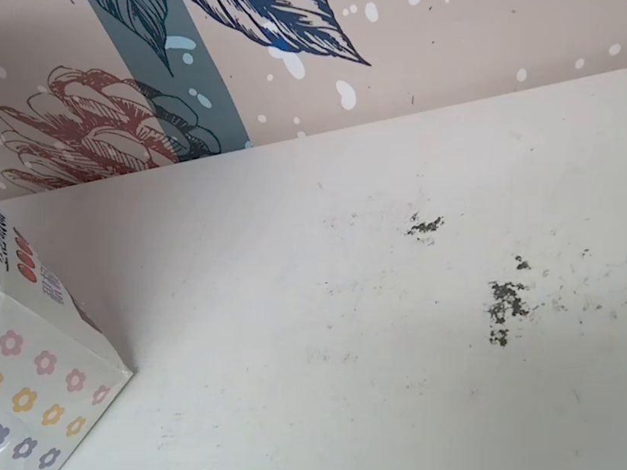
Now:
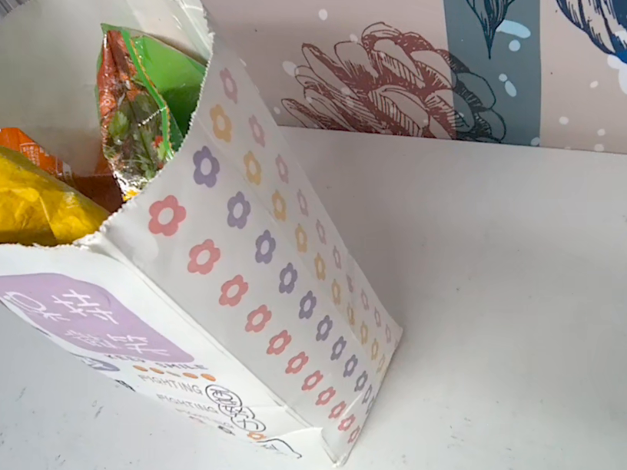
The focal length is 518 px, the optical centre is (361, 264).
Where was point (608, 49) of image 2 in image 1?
[265, 41]
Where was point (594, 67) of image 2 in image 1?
[262, 61]
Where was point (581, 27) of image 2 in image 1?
[233, 27]
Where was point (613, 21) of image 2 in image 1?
[256, 14]
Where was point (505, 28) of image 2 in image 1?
[172, 44]
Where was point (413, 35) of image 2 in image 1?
[95, 72]
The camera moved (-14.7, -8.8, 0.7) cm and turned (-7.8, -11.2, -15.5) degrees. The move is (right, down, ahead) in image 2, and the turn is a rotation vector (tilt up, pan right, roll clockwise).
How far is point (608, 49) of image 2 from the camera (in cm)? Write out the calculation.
Match in image 1: (265, 41)
Lens distortion: small, but non-square pixels can throw off triangulation
Estimated depth ~ 44.1 cm
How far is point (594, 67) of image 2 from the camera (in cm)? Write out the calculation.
Match in image 1: (262, 61)
Lens distortion: small, but non-square pixels can throw off triangulation
Estimated depth ~ 45.6 cm
